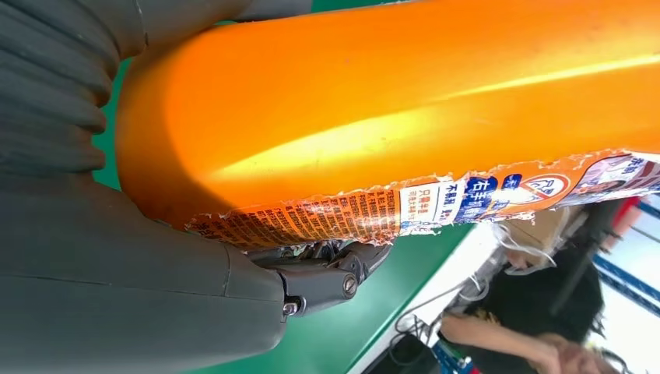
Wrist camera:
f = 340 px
Report the depth value at point (547, 234). (in inches)
That's 23.9 inches.
Report the depth value at point (524, 237). (in inches)
That's 25.0 inches.
how far away is point (524, 237) from point (547, 234)
(in inches)
It comes to 1.6 inches.
